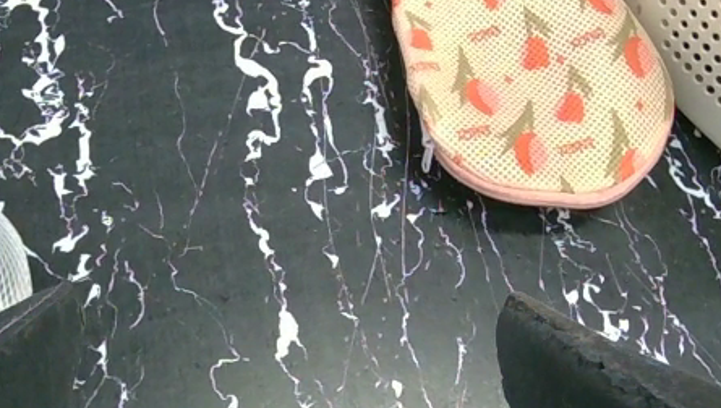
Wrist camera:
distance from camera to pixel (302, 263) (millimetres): 411
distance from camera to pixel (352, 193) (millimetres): 439
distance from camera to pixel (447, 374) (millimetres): 397
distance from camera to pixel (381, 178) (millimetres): 447
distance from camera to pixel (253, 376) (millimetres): 376
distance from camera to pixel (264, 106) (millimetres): 456
